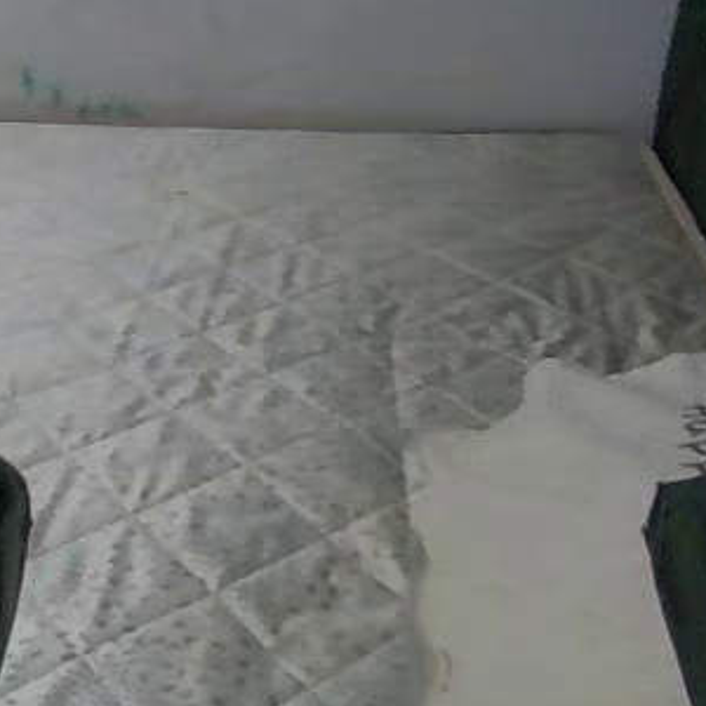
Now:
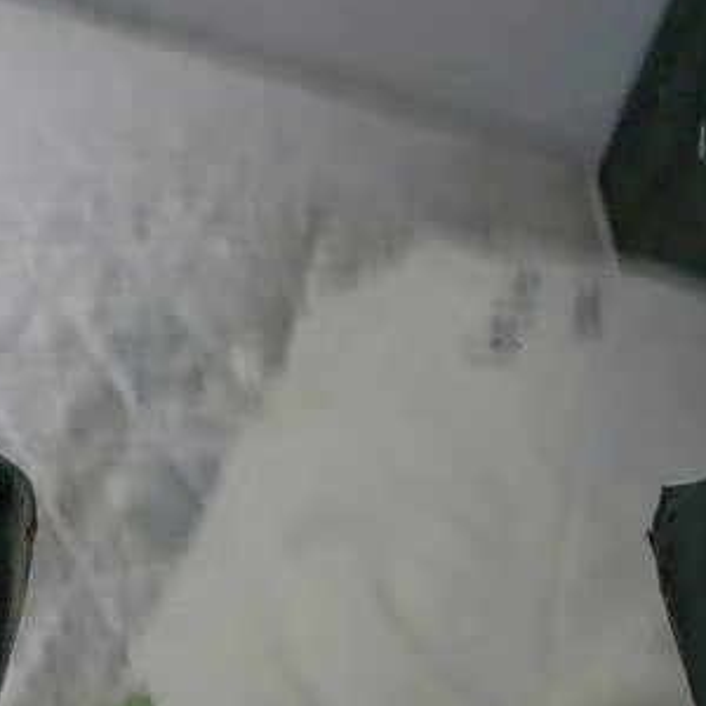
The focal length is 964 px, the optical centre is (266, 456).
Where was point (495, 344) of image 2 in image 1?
out of view
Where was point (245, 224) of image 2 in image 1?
[311, 340]
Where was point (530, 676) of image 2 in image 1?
out of view
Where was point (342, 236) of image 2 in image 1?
[416, 322]
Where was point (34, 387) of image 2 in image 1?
[156, 649]
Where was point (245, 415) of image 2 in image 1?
[390, 610]
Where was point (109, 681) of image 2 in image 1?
out of view
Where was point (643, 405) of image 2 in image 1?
out of view
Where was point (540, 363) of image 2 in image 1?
out of view
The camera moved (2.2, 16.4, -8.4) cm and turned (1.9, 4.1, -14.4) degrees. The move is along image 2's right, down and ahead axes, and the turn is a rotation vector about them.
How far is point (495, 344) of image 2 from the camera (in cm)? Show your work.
Match in image 1: out of view, so can't triangulate
Depth by eye: about 51.0 cm
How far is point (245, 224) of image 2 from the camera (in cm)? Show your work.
Match in image 1: (311, 340)
Lens distortion: small
Corrected for the turn = (311, 340) rotated by (-1.9, -4.1, 14.4) degrees = (266, 378)
Shift in y = 378 - 224 = 154 px
Pixels from centre = 378 - 456 = -78 px
Depth = (focal length * move down - pixels from centre * move ahead) / shift = (964 * 16.4 - (-78) * (-8.4)) / 154 = (15809.6 - 655.2) / 154 = 15154.4 / 154 = 98.4 cm
